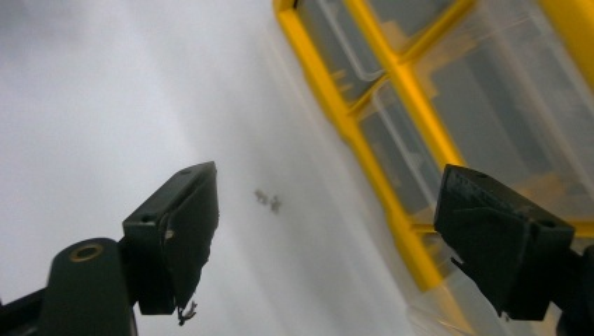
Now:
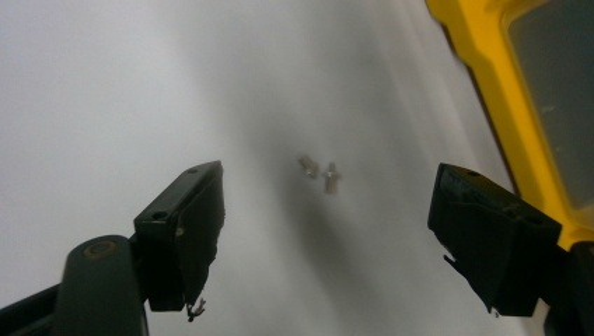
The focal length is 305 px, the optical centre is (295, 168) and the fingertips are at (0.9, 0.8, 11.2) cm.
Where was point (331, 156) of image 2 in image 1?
[274, 191]
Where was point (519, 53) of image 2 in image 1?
[364, 136]
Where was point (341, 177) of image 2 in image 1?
[281, 204]
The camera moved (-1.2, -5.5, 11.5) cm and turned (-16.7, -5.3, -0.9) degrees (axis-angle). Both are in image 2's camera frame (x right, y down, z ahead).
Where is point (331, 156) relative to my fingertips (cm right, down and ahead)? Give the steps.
Same point in image 1: (274, 191)
Lens distortion: small
Without the rotation = (274, 191) rotated by (16.7, 5.3, 0.9) degrees = (303, 101)
Disparity in y = 101 - 156 = -55 px
Pixels from centre = 101 - 168 = -67 px
Depth = (focal length * move down - pixels from centre * move ahead) / disparity = (305 * (-5.5) - (-67) * 11.5) / (-55) = (-1677.5 - (-770.5)) / (-55) = -907 / (-55) = 16.5 cm
Right of the camera = (x - centre x) * depth / focal length = (331 - 295) * 16.5 / 305 = 1.9 cm
Down from the camera = (y - centre y) * depth / focal length = (156 - 168) * 16.5 / 305 = -0.6 cm
From the fingertips = (right, down, depth) - fingertips = (1.9, -0.6, 16.5) - (0.9, 0.8, 11.2) = (1.0, -1.4, 5.3) cm
Between the fingers? no
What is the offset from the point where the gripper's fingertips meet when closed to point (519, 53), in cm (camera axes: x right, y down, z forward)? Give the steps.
Same point in image 1: (364, 136)
Lens distortion: small
Without the rotation = (364, 136) rotated by (16.7, 5.3, 0.9) degrees = (403, 40)
Disparity in x = 403 - 519 = -116 px
Pixels from centre = 403 - 295 = 108 px
Depth = (focal length * move right - pixels from centre * move ahead) / disparity = (305 * (-1.2) - 108 * 11.5) / (-116) = (-366 - 1242) / (-116) = -1608 / (-116) = 13.9 cm
Right of the camera = (x - centre x) * depth / focal length = (519 - 295) * 13.9 / 305 = 10.2 cm
Down from the camera = (y - centre y) * depth / focal length = (53 - 168) * 13.9 / 305 = -5.2 cm
From the fingertips = (right, down, depth) - fingertips = (10.2, -5.2, 13.9) - (0.9, 0.8, 11.2) = (9.3, -6.0, 2.7) cm
Between the fingers? no
